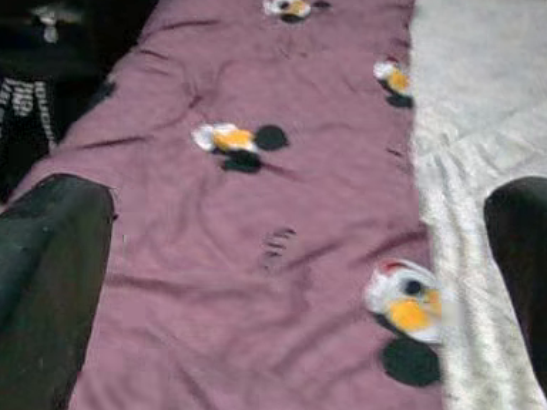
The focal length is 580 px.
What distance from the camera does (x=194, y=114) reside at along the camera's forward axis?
32.16 inches

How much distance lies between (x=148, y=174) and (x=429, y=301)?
36.2 centimetres

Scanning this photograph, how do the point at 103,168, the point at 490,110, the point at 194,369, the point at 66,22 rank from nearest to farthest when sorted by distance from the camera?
the point at 194,369 < the point at 103,168 < the point at 490,110 < the point at 66,22

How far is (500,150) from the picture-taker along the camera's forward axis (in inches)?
31.13

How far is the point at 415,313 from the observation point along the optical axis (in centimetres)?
54.4

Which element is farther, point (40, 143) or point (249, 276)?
point (40, 143)

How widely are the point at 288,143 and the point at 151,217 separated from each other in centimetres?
21.5

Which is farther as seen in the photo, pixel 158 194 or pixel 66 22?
pixel 66 22

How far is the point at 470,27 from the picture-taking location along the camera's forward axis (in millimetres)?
1130

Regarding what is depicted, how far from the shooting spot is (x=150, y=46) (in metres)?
0.988

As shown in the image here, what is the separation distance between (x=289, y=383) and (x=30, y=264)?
0.438m

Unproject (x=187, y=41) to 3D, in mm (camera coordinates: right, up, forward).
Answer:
(-149, 283, 986)

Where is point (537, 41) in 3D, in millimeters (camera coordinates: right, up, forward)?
(495, 306, 1078)

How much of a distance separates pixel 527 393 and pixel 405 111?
0.451 m

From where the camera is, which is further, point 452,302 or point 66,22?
point 66,22

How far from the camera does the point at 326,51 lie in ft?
3.105

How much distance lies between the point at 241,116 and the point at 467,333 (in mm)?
418

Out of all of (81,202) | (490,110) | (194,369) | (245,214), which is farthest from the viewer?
(490,110)

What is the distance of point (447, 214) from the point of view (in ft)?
2.249

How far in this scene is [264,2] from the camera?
1088 millimetres

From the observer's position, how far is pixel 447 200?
707mm

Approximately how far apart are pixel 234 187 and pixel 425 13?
0.714m

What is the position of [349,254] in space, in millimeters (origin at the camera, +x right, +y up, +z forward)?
(77, -49, 595)
